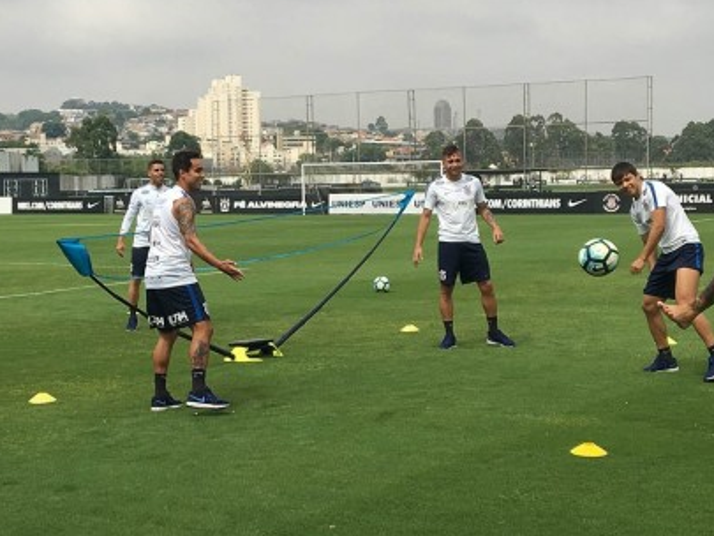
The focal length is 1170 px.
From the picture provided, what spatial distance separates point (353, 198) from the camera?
53.7 meters

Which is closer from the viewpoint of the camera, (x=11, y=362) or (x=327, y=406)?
(x=327, y=406)

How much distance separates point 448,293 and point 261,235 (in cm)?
2517

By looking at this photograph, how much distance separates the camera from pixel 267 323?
14979mm

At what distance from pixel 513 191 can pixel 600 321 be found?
39827 millimetres

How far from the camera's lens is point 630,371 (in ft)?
34.9

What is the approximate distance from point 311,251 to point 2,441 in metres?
20.3

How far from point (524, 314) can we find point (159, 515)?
9669 millimetres

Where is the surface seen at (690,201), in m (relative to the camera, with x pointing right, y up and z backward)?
(13.58, 2.70, -47.90)

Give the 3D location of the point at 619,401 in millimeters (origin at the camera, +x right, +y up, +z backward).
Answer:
(2052, -1038, -9223)

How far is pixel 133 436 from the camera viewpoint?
821 centimetres

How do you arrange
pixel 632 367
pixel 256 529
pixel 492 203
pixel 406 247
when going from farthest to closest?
pixel 492 203
pixel 406 247
pixel 632 367
pixel 256 529

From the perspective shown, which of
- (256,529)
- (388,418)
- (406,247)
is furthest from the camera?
(406,247)

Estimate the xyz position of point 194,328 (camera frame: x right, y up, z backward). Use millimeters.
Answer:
(-1251, -467, -9045)

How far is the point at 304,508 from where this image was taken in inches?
247

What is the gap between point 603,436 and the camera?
7.96m

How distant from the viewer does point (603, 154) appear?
5911 cm

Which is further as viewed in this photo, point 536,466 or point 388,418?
point 388,418

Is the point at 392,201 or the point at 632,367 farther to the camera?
the point at 392,201

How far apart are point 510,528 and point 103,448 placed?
313 centimetres

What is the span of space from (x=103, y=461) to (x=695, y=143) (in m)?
67.3

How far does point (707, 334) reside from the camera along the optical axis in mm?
10164

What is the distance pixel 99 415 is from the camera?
9.04 metres
